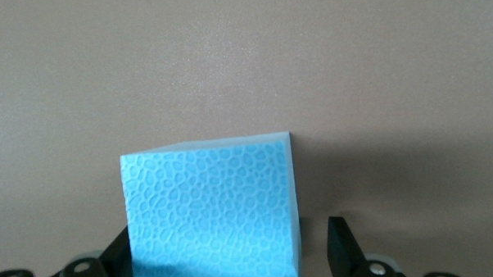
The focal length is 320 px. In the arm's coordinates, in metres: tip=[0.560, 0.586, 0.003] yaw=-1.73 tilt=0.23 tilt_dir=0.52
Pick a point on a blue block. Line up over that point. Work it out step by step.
Blue block: at (211, 210)
Spot straight below the gripper: (243, 224)
Gap right in the picture ~ 0.001 m
Gap up in the picture ~ 0.023 m
Picture right, in the arm's axes = (cos(yaw), sin(yaw)) = (cos(-1.73), sin(-1.73)) = (-0.159, -0.987)
Picture up, in the arm's axes = (-sin(yaw), cos(yaw)) = (0.987, -0.159)
Move = gap right * picture right + gap up * picture up = 0.001 * (-0.159, -0.987) + 0.023 * (0.987, -0.159) = (0.023, -0.005) m
Goal = tip + move = (0.560, 0.586) + (0.023, -0.005) = (0.583, 0.581) m
Length of the move = sqrt(0.023**2 + (-0.005)**2) = 0.024 m
Lined up before the move (within 0.02 m)? 0.024 >= 0.02, so no
